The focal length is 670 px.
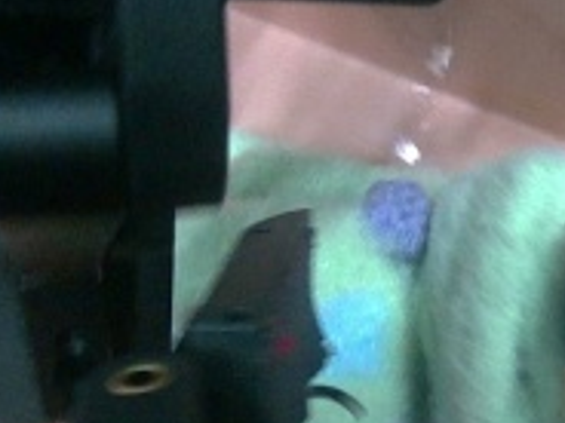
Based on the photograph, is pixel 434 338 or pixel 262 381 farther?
pixel 434 338

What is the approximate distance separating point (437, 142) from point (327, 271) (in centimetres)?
8.1

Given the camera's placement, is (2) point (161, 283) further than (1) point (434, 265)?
No

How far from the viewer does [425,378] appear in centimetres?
11.8

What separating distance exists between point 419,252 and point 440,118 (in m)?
0.08

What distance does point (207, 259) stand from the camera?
0.14m

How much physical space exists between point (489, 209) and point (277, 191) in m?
0.06

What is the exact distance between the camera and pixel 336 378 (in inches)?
4.29

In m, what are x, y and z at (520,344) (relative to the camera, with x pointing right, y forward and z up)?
(0.033, 0.088, -0.018)

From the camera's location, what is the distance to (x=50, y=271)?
7.7 cm

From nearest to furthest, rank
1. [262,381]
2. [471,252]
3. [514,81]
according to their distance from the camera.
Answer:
[262,381] → [471,252] → [514,81]

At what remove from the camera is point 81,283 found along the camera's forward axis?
0.259ft

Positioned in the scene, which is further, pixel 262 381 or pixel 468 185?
pixel 468 185

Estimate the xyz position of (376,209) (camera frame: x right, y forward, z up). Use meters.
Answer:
(0.016, 0.109, 0.000)

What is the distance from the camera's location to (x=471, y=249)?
0.304 ft

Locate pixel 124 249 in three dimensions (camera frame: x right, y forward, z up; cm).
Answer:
(-1.7, 7.9, -0.4)

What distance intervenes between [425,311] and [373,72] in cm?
9.9

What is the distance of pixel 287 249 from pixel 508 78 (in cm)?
8.7

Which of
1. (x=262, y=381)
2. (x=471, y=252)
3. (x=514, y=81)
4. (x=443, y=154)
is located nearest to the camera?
(x=262, y=381)

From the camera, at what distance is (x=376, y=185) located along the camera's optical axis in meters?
0.12

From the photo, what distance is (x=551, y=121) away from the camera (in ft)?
0.51

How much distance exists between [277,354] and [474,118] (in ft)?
0.39

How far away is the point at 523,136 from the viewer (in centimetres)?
16.5
